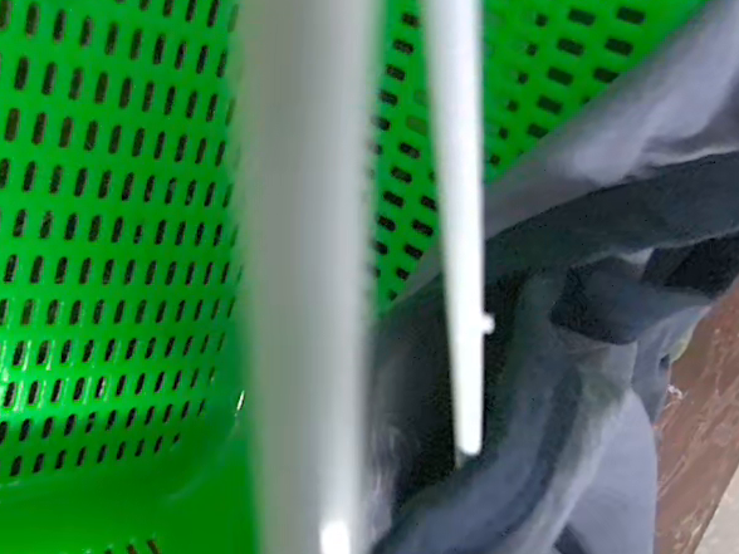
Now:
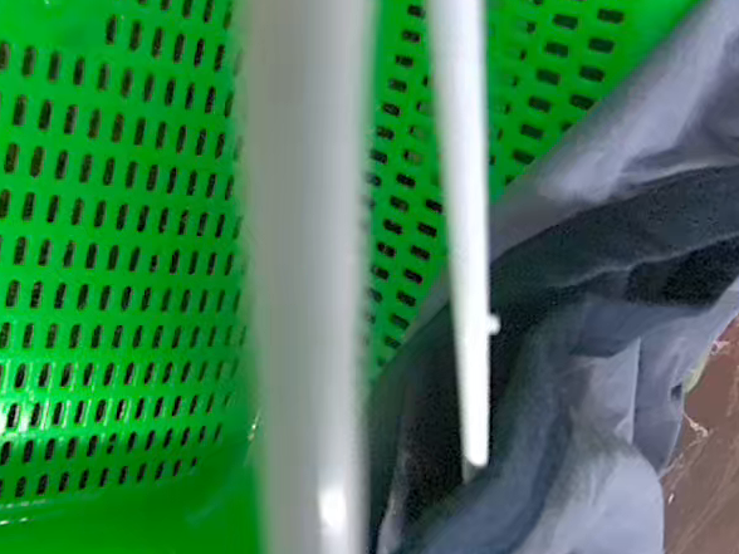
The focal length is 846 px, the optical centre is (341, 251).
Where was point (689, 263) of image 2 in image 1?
[703, 249]
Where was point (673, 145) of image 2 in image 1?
[701, 128]
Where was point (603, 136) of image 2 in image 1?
[621, 113]
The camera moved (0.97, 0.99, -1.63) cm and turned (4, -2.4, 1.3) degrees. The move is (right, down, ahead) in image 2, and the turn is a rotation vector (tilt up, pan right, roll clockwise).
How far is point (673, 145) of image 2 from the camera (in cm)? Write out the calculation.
Same point in image 1: (701, 128)
Lens distortion: small
Without the rotation = (701, 128) rotated by (-4, 2.4, -1.3) degrees = (738, 177)
Shift in x = 738 − 673 = 65 px
Pixels from centre = 738 − 341 = 397 px
Depth = (focal length × move right − pixels from centre × move ahead) / shift = (846 × 0.97 − 397 × (-1.63)) / 65 = (820.62 − (-647.11)) / 65 = 1467.73 / 65 = 22.6 cm
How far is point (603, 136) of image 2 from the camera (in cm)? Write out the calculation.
Same point in image 1: (621, 113)
Lens distortion: small, but non-square pixels can throw off triangulation
Estimated depth ≈ 21.2 cm
